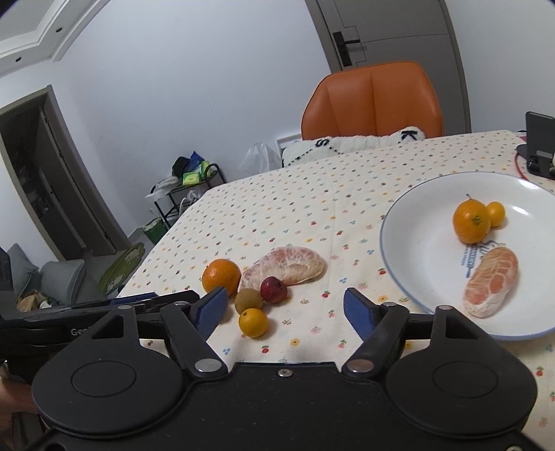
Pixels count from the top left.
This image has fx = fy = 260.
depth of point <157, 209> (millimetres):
2107
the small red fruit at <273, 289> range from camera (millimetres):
232
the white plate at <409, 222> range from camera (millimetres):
231
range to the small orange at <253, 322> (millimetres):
206
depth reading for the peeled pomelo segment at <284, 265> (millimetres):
259
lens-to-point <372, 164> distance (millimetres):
425
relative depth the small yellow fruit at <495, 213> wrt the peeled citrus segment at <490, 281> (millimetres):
49
